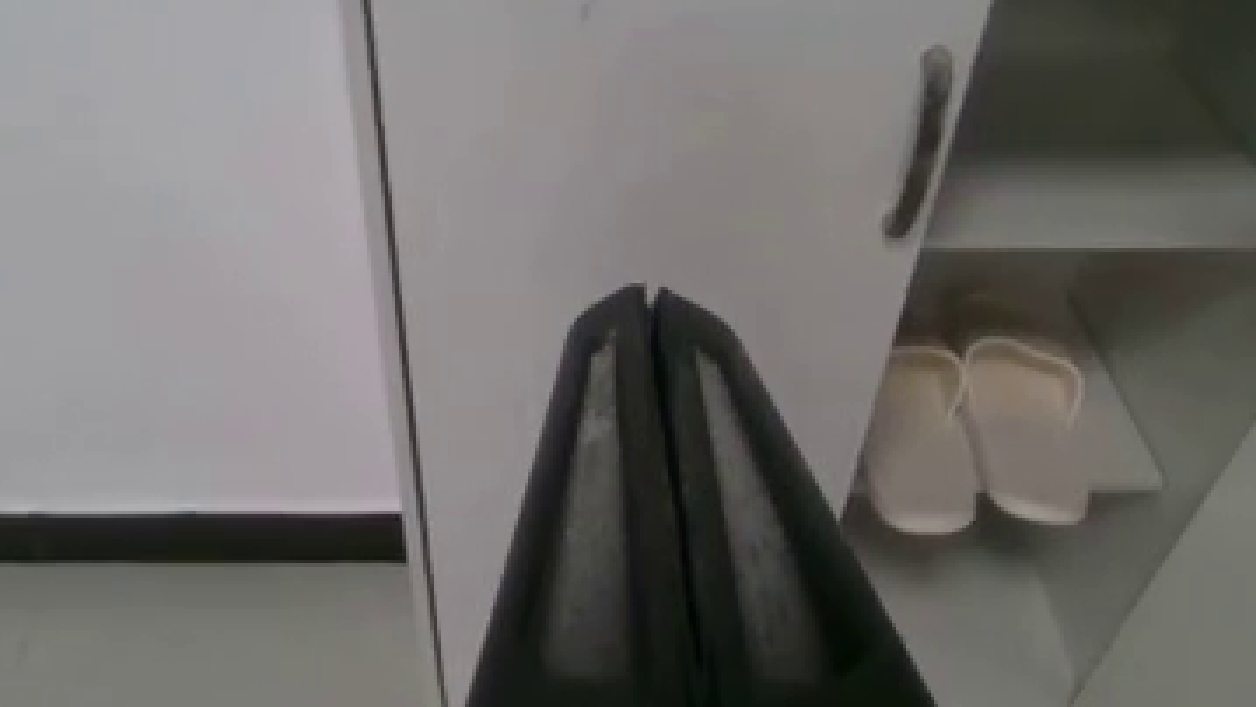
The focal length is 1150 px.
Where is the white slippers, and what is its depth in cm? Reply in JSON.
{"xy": [991, 421], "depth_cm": 73.6}
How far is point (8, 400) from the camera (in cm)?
91.0
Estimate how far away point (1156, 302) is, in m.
0.731
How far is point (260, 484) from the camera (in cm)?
99.1
